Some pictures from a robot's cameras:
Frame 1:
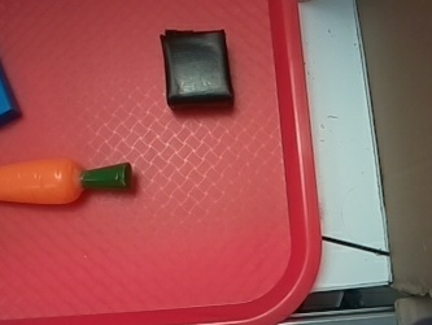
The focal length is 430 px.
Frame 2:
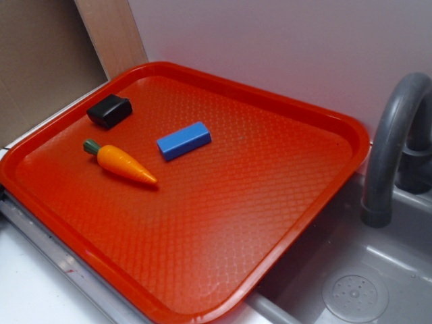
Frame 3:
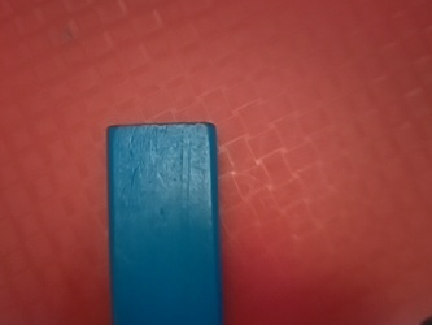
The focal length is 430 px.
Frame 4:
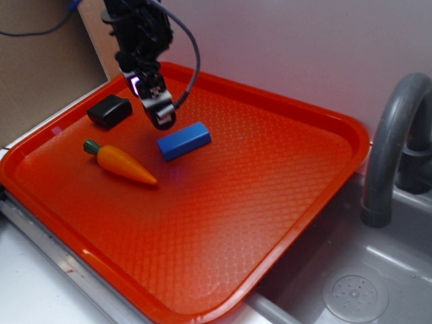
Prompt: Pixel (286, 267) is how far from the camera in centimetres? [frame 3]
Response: It's 13.2 centimetres away.

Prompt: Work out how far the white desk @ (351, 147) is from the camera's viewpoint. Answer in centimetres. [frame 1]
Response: Around 31.8 centimetres.

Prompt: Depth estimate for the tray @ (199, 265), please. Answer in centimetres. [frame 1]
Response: It's roughly 30.2 centimetres from the lens.

